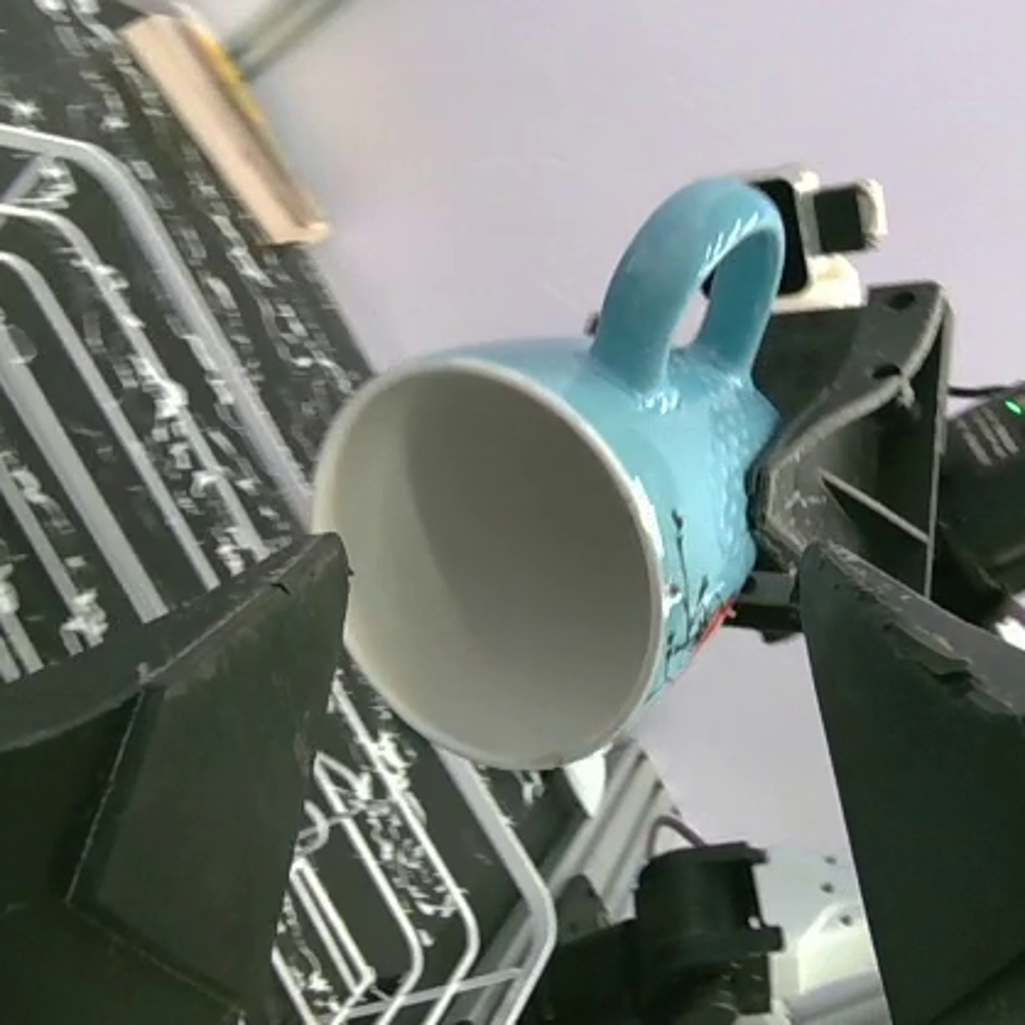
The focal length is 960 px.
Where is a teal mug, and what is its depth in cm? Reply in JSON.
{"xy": [538, 496], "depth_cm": 18.2}
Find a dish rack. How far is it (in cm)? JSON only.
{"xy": [13, 369], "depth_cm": 47.0}
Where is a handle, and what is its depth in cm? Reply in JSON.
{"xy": [722, 229], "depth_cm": 17.2}
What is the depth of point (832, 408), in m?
0.236
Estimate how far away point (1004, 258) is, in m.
0.746
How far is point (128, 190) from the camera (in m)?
0.439
